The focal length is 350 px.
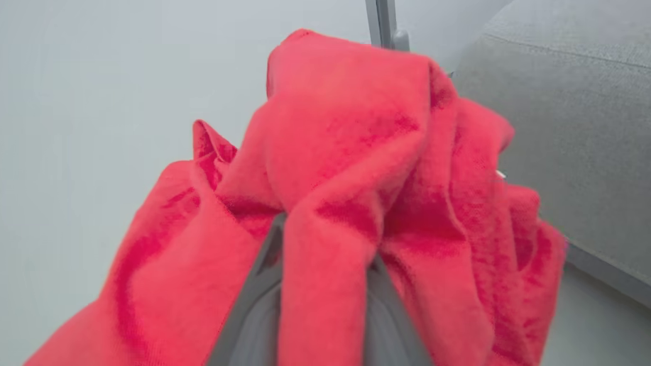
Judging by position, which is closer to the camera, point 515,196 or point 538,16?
point 515,196

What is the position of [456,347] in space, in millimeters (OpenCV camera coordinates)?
(27, 34, 70)

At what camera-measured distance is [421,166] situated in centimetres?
8.3

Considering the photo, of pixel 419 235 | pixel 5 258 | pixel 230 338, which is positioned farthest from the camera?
pixel 5 258

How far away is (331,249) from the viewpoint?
67mm

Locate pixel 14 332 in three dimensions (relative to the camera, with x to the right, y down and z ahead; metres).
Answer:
(-0.462, 0.222, 0.485)

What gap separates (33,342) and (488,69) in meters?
0.757

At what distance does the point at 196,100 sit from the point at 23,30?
0.205 meters

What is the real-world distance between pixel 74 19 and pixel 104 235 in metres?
0.295

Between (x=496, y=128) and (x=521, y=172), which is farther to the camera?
(x=521, y=172)

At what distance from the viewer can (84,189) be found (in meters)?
0.469

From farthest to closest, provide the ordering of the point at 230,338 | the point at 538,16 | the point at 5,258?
the point at 5,258
the point at 538,16
the point at 230,338

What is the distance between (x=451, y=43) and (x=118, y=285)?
873mm

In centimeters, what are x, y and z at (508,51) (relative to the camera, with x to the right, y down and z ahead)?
(20.8, -14.9, 39.2)

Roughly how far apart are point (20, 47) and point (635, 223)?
671 millimetres

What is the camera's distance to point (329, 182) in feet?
0.242

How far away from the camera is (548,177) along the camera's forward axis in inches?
15.42

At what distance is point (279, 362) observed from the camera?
6.1 centimetres

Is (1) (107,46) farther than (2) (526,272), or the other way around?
(1) (107,46)

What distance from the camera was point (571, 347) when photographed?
43.2 cm

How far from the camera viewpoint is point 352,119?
80 millimetres

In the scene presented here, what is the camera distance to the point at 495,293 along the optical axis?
86 mm

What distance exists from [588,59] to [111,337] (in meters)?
0.423
